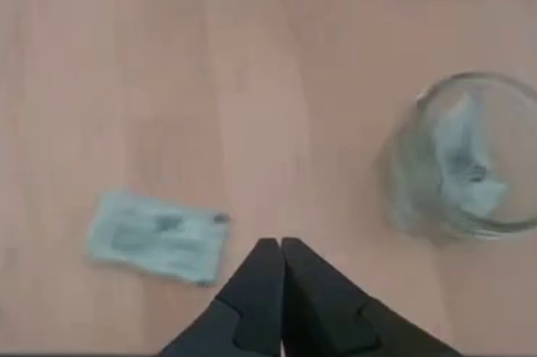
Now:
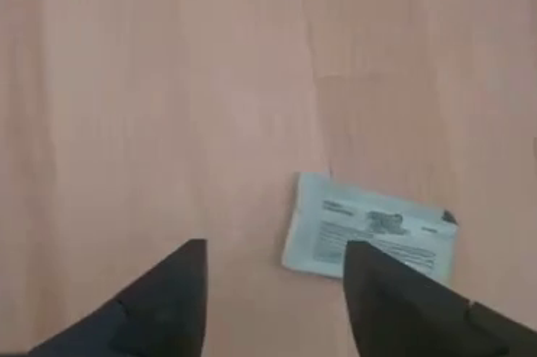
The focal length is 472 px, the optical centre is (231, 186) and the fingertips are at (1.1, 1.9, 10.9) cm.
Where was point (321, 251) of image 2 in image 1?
[117, 244]
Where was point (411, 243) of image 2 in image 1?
[189, 239]
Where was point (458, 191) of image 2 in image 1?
[231, 199]
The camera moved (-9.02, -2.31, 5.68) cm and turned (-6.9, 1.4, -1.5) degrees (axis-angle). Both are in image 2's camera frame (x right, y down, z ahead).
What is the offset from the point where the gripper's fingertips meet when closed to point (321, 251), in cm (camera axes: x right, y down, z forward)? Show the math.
Match in image 1: (117, 244)
Lens distortion: small
Corrected for the turn = (117, 244) rotated by (6.9, -1.4, 1.5) degrees = (105, 184)
Shift in x = 105 − 321 = -216 px
Pixels from centre = 105 − 231 = -126 px
Depth = (focal length × move right − pixels from centre × move ahead) / shift = (472 × (-9.02) − (-126) × 5.68) / (-216) = (-4257.44 − (-715.68)) / (-216) = -3541.76 / (-216) = 16.4 cm
Right of the camera = (x − centre x) × depth / focal length = (321 − 231) × 16.4 / 472 = 3.1 cm
Down from the camera = (y − centre y) × depth / focal length = (251 − 186) × 16.4 / 472 = 2.3 cm
From the fingertips = (right, down, depth) − fingertips = (3.1, 2.3, 16.4) − (1.1, 1.9, 10.9) = (2.0, 0.4, 5.5) cm
Is that point where the fingertips would close? no
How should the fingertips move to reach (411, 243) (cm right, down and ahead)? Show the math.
Match in image 1: (189, 239)
Lens distortion: small
Corrected for the turn = (189, 239) rotated by (6.9, -1.4, 1.5) degrees = (177, 181)
Shift in x = 177 − 411 = -234 px
Pixels from centre = 177 − 231 = -54 px
Depth = (focal length × move right − pixels from centre × move ahead) / shift = (472 × (-9.02) − (-54) × 5.68) / (-234) = (-4257.44 − (-306.72)) / (-234) = -3950.72 / (-234) = 16.9 cm
Right of the camera = (x − centre x) × depth / focal length = (411 − 231) × 16.9 / 472 = 6.4 cm
Down from the camera = (y − centre y) × depth / focal length = (243 − 186) × 16.9 / 472 = 2.0 cm
From the fingertips = (right, down, depth) − fingertips = (6.4, 2.0, 16.9) − (1.1, 1.9, 10.9) = (5.3, 0.1, 6.0) cm
Is that point where the fingertips would close? no
